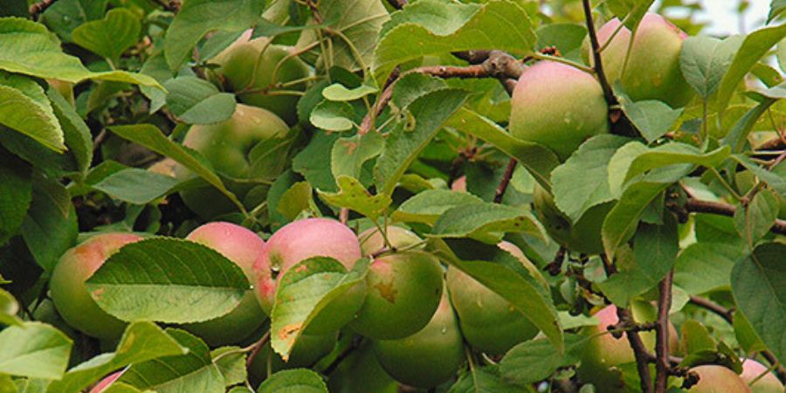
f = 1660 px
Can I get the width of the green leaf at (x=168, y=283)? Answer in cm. Close to 4.5 cm.
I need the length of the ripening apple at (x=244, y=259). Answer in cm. It's about 7.0 cm long.
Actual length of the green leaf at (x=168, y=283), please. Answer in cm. close to 8.8 cm
